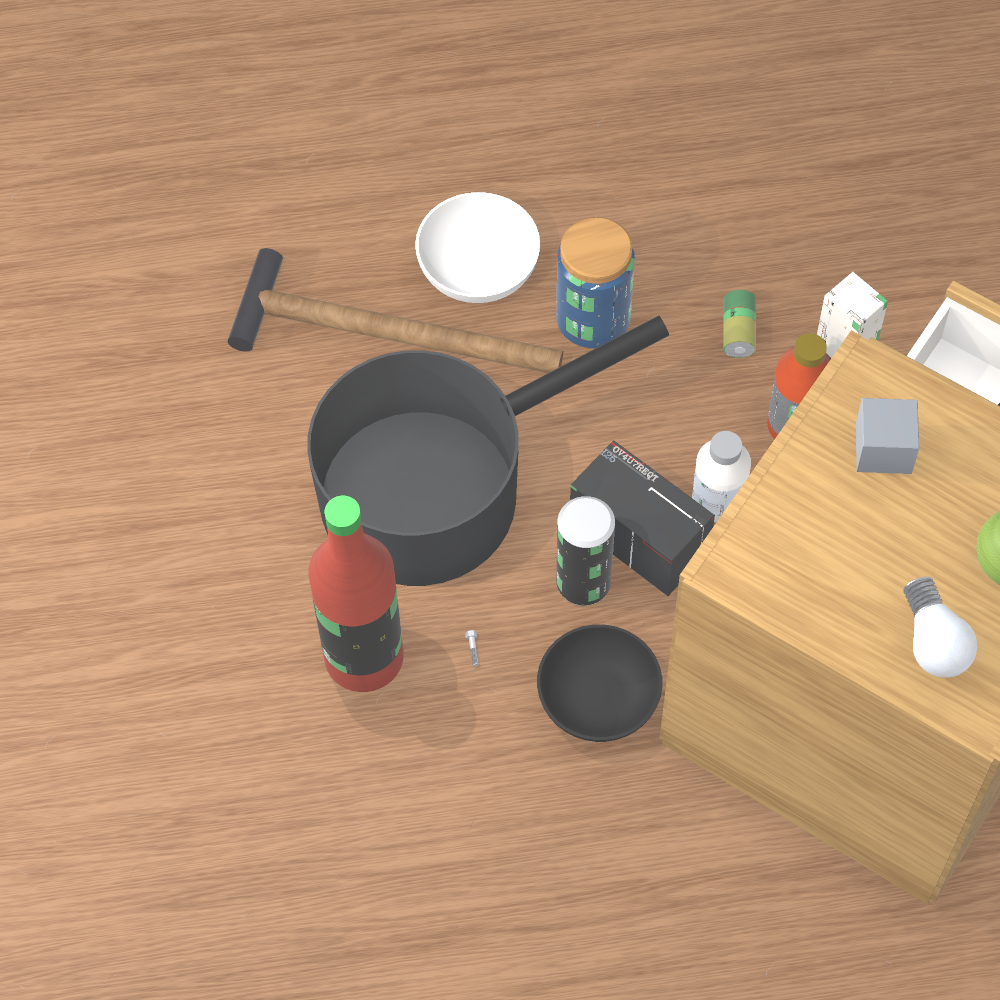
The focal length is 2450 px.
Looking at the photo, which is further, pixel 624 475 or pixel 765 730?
pixel 624 475

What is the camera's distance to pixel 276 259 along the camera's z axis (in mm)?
2519

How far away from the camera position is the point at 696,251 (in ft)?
8.348

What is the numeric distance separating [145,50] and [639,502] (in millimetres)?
797

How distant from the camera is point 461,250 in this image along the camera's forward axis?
8.344 feet

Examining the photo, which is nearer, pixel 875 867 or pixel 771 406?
pixel 875 867

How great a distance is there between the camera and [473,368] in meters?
2.349

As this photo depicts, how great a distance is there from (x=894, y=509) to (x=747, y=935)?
444mm

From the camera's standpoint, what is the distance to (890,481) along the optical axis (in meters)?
2.021

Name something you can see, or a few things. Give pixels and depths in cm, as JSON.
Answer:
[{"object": "bowl", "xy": [599, 683], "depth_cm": 231.7}, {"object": "bulb", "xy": [938, 632], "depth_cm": 190.4}]

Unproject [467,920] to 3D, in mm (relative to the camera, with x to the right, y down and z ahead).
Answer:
(-29, 380, 2216)

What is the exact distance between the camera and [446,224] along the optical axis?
99.86 inches

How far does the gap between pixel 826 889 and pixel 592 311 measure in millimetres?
611

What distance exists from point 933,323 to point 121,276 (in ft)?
2.737

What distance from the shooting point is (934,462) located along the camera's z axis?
2028 mm

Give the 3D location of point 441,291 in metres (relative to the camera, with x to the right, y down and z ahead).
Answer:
(-0.059, -0.212, 2.486)

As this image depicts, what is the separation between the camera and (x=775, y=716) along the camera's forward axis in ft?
6.842
